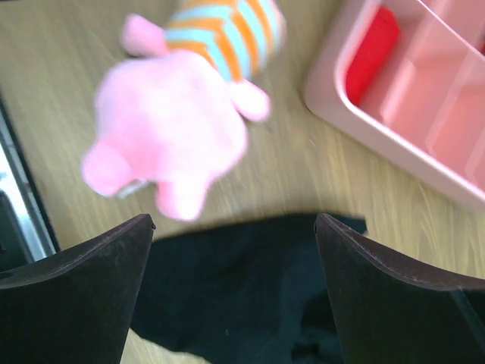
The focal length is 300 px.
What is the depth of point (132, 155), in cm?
19.4
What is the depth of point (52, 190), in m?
0.257
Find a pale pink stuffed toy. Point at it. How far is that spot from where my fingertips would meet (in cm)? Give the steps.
Where the fingertips would meet: pixel (231, 223), depth ~ 14.9 cm
Pale pink stuffed toy: pixel (172, 132), depth ~ 19.6 cm
Ahead = object depth - fingertip depth = 19.6 - 14.9 = 4.7 cm
Right of the fingertips ~ -4.1 cm
Down from the fingertips ~ -5.4 cm
Total distance = sqrt(ahead**2 + right**2 + down**2) = sqrt(4.7**2 + (-4.1)**2 + (-5.4)**2) = 8.2 cm
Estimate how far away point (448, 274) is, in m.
0.078
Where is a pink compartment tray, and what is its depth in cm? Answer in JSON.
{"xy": [420, 115], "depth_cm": 29.3}
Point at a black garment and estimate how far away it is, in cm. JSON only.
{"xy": [235, 293], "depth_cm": 27.4}
